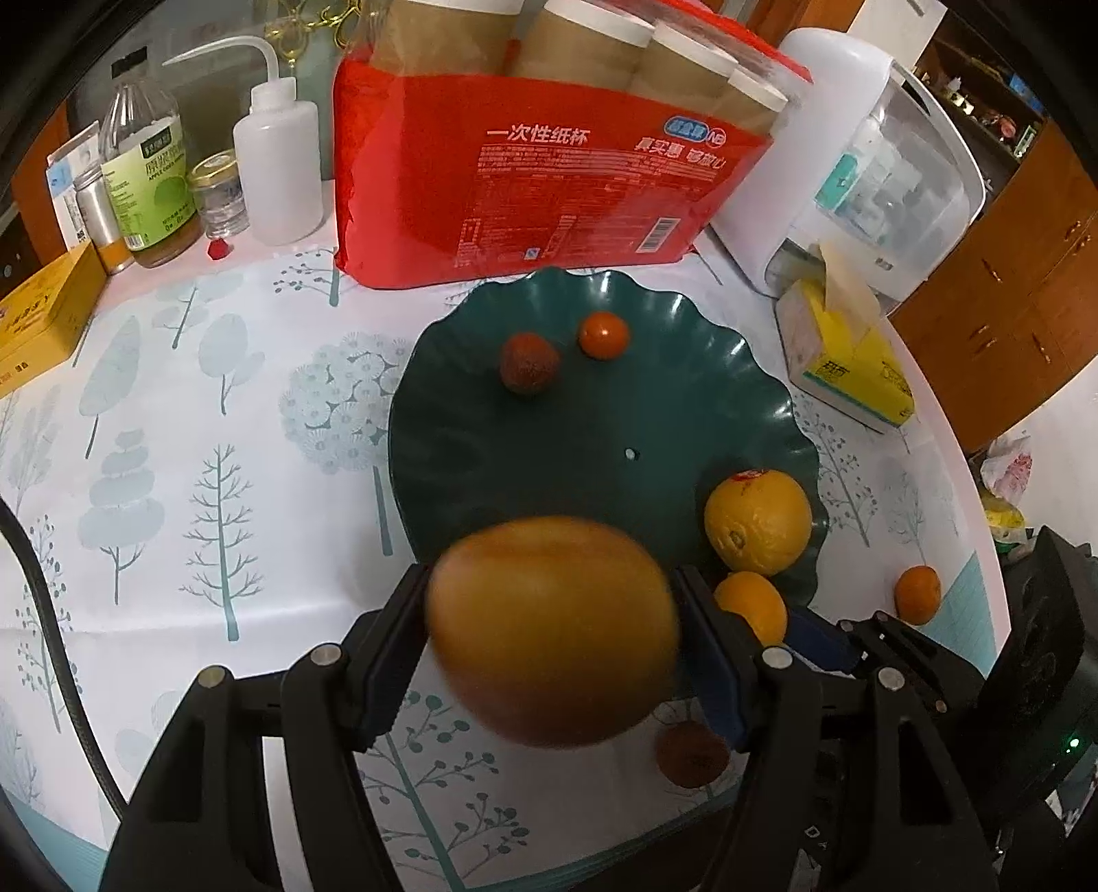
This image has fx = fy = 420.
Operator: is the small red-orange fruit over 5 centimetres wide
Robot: No.
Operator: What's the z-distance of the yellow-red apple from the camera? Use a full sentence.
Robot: Looking through the camera, the yellow-red apple is about 6.9 centimetres away.
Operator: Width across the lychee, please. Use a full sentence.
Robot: The true width of the lychee is 3.0 centimetres.
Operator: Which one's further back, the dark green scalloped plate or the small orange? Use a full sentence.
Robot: Measured from the camera, the farther of the dark green scalloped plate and the small orange is the dark green scalloped plate.
